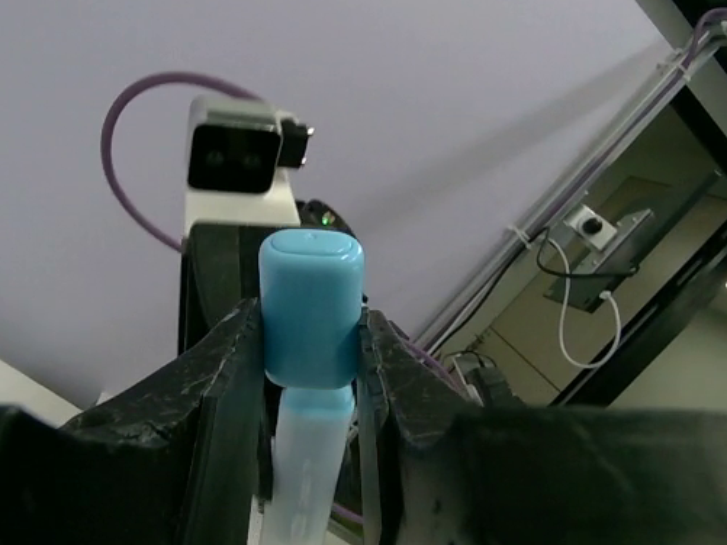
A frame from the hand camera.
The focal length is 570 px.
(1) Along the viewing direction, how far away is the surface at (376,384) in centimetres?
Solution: 9.4 centimetres
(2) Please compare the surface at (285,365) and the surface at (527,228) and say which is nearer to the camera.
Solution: the surface at (285,365)
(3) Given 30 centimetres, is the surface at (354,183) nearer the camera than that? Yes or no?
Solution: no
